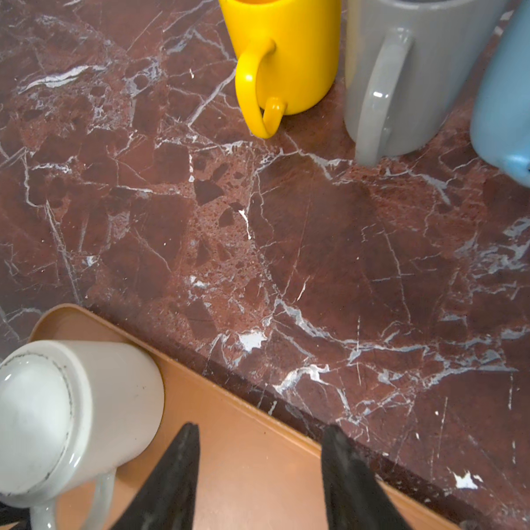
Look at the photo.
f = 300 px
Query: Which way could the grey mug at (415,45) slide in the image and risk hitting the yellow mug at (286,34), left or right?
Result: Left.
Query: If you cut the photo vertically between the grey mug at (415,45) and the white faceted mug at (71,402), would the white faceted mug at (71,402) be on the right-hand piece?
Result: No.
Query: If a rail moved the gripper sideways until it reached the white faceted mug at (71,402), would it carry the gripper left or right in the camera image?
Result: Left.
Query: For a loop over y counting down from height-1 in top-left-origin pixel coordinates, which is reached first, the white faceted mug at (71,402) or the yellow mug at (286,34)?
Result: The white faceted mug.
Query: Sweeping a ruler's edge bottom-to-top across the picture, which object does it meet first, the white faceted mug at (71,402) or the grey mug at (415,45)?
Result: The white faceted mug.
